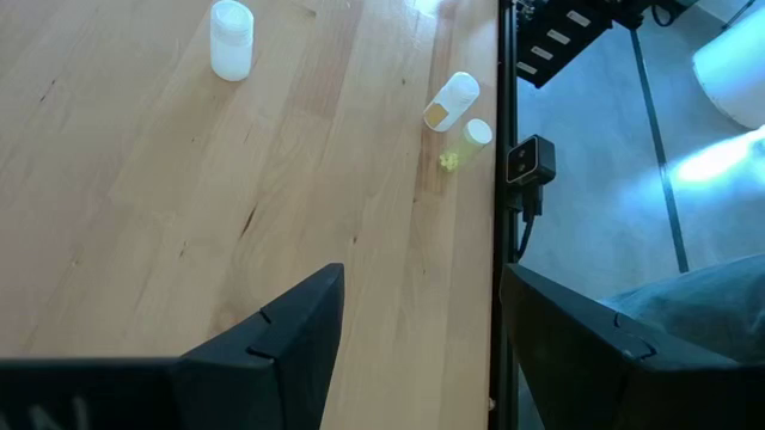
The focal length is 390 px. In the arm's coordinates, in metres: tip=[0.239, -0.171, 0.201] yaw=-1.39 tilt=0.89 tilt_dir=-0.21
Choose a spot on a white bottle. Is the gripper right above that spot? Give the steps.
White bottle: at (232, 22)
Going straight down, the gripper lands at: (277, 358)
Error right in the image ≈ -0.077 m
Error up in the image ≈ 0.236 m
Image right, in the arm's axes = (cos(yaw), sin(yaw)) = (cos(-1.39), sin(-1.39)) = (0.180, -0.984)
Image up, in the arm's axes = (-sin(yaw), cos(yaw)) = (0.984, 0.180)
Move = error right * image right + error up * image up = -0.077 * (0.180, -0.984) + 0.236 * (0.984, 0.180) = (0.218, 0.118) m
Goal = tip + move = (0.239, -0.171) + (0.218, 0.118) = (0.457, -0.053) m
Length of the move = sqrt(0.218^2 + 0.118^2) = 0.248 m
Lined up (within 0.02 m)? 0.248 >= 0.02, so no
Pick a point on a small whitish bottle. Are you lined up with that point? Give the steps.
Small whitish bottle: at (456, 97)
Going straight down, the gripper lands at: (277, 358)
Error right in the image ≈ 0.131 m
Error up in the image ≈ 0.242 m
Image right, in the arm's axes = (cos(yaw), sin(yaw)) = (cos(-1.39), sin(-1.39)) = (0.180, -0.984)
Image up, in the arm's axes = (-sin(yaw), cos(yaw)) = (0.984, 0.180)
Move = error right * image right + error up * image up = 0.131 * (0.180, -0.984) + 0.242 * (0.984, 0.180) = (0.262, -0.085) m
Goal = tip + move = (0.239, -0.171) + (0.262, -0.085) = (0.501, -0.256) m
Length of the move = sqrt(0.262^2 + (-0.085)^2) = 0.275 m
Lined up (within 0.02 m)? 0.275 >= 0.02, so no
